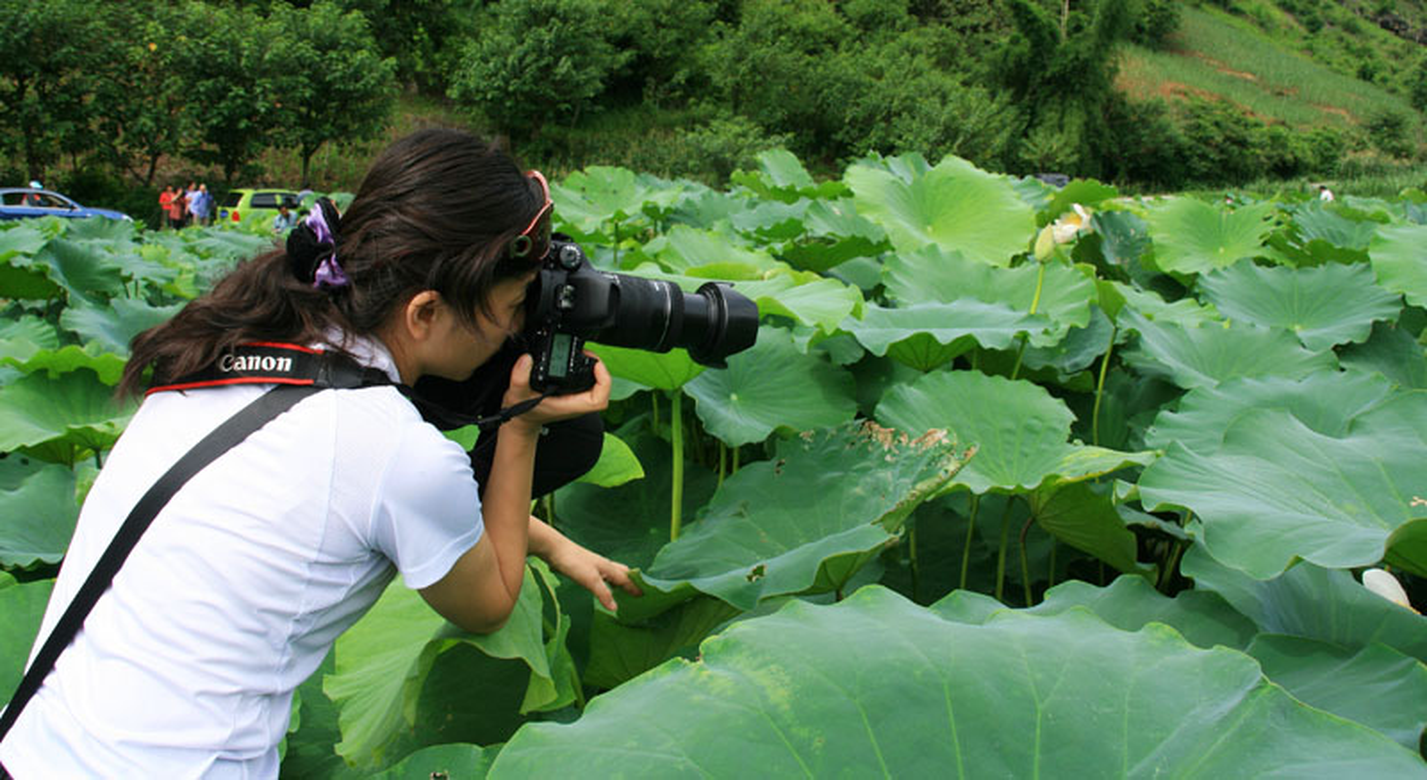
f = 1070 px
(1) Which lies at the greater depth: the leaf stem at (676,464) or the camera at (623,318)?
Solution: leaf stem
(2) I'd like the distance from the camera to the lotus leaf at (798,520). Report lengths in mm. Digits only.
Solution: 1253
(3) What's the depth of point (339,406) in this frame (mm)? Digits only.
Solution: 891
